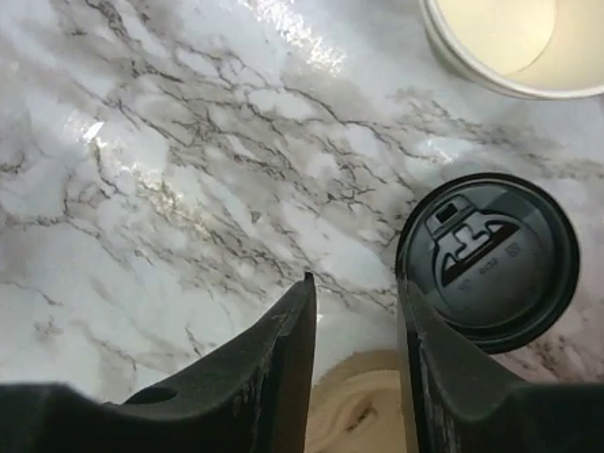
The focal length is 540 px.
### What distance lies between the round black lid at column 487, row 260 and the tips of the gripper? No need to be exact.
about 15 centimeters

